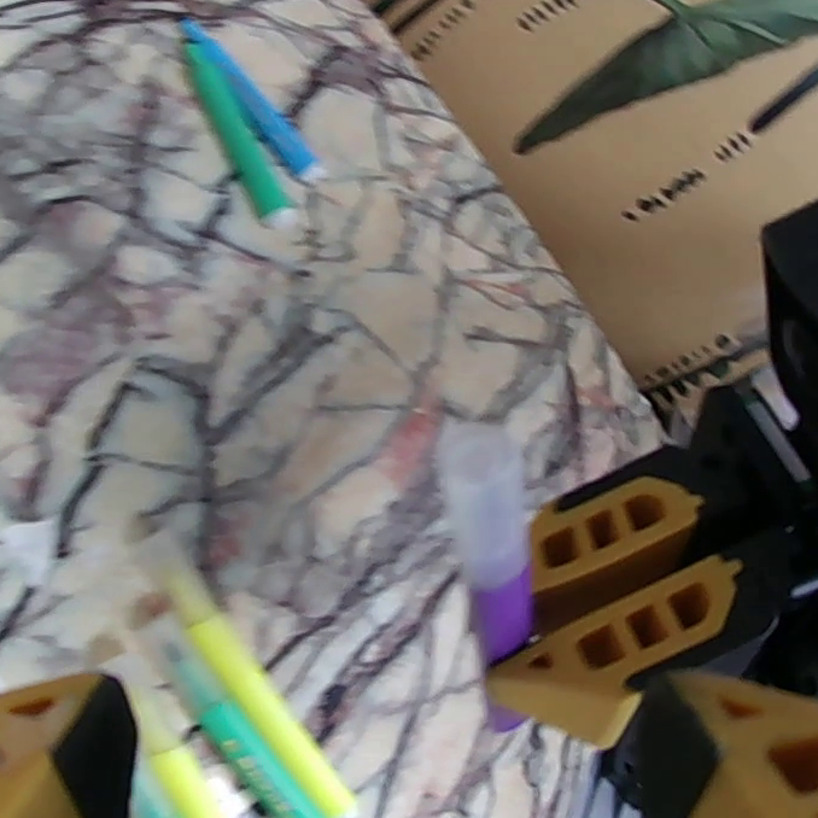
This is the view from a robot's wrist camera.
Tool tip moves 200mm along its heading. Still short of the green pen seen at (237, 141) afterwards?
Options: Yes | No
=> Yes
Which way to the green pen seen at (237, 141) from the tool tip, left or right?
Options: right | left
=> left
What's the sideways correction so the jaws line up with the pen cap seen at (478, 459)?
Options: left 24mm | right 24mm
=> right 24mm
How far ahead of the fingertips, along the approach axis, is the pen cap seen at (478, 459)?
Options: 29mm | 57mm
=> 57mm
